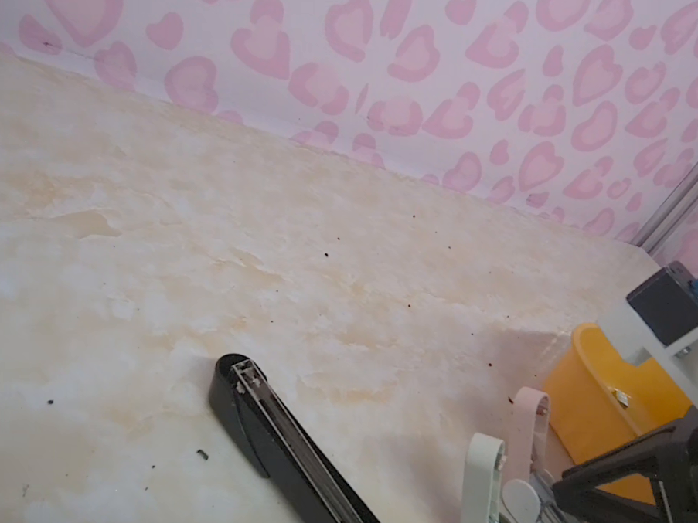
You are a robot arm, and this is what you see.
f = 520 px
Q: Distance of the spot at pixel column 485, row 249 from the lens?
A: It's roughly 0.621 meters from the lens.
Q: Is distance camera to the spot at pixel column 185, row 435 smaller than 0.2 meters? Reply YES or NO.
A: NO
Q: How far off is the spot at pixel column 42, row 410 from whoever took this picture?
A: The depth is 0.258 meters.
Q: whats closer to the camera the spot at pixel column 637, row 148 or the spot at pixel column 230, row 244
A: The spot at pixel column 230, row 244 is closer.
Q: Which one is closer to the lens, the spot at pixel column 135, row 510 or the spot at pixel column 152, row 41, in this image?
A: The spot at pixel column 135, row 510.
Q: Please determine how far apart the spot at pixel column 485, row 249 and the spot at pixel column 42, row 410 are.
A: About 0.489 meters, straight-line.
